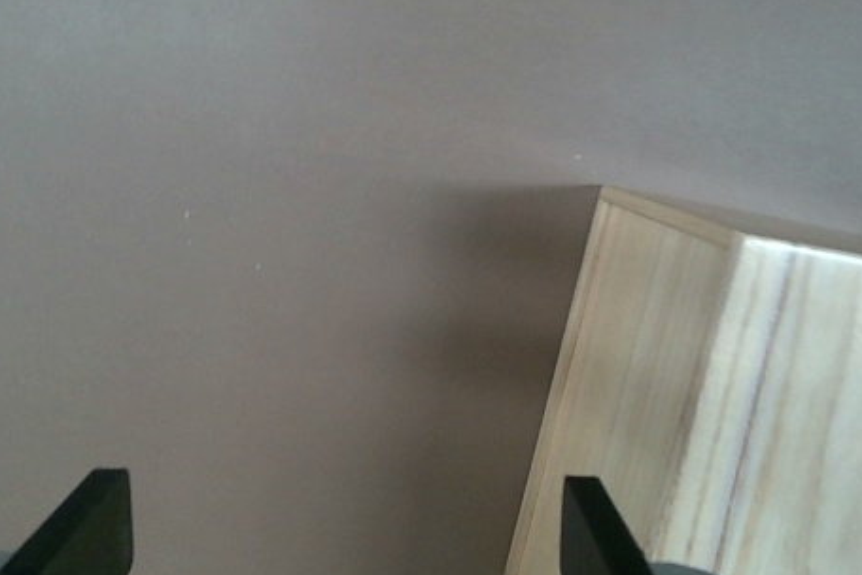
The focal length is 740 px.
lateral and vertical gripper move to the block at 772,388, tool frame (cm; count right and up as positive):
[+21, -3]
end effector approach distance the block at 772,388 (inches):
8
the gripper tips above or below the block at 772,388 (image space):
below
